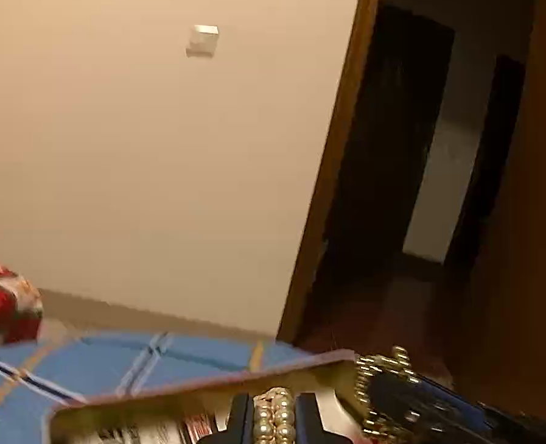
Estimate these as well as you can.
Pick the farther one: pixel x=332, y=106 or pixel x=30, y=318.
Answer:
pixel x=332, y=106
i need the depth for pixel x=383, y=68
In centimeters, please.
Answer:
260.2
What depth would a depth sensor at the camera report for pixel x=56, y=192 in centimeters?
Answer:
116.7
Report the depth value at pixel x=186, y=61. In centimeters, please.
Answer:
109.9
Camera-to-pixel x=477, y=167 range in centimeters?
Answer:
277.0
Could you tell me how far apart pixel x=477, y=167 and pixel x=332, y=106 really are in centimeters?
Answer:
220.6
